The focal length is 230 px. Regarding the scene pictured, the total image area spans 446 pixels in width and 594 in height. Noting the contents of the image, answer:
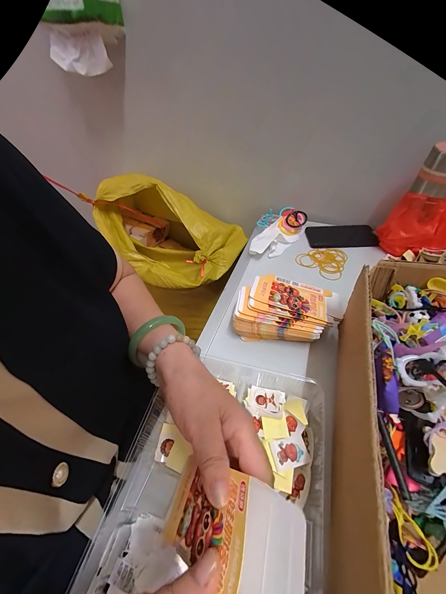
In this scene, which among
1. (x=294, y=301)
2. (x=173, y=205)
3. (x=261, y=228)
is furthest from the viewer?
(x=261, y=228)

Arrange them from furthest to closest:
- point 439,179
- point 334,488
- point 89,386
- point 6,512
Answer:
point 439,179 → point 89,386 → point 334,488 → point 6,512

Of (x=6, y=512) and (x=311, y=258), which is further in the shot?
(x=311, y=258)

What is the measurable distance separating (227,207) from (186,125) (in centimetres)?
25.9

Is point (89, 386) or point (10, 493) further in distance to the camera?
point (89, 386)

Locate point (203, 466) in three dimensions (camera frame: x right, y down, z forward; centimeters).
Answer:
(-1.5, 12.9, 17.8)

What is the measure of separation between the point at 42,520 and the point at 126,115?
2.689 ft

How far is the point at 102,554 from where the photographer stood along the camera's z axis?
0.221m

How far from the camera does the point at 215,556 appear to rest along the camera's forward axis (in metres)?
0.151

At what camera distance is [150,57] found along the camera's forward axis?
0.504m

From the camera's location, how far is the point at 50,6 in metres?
0.443

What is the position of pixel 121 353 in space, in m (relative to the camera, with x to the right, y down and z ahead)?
(-0.127, 0.071, 0.291)

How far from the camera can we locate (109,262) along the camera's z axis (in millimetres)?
311

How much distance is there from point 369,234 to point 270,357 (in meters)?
0.399

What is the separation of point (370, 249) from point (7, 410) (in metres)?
0.642

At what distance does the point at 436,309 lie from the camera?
0.913 feet

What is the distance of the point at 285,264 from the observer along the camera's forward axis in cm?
52.5

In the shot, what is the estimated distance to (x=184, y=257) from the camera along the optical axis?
674 millimetres

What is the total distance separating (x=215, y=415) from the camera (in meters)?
0.194

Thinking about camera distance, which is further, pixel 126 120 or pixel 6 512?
pixel 126 120

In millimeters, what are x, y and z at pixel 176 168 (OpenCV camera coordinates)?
(-161, -449, 818)

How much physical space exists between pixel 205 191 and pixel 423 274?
701 mm

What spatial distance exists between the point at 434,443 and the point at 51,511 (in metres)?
0.337
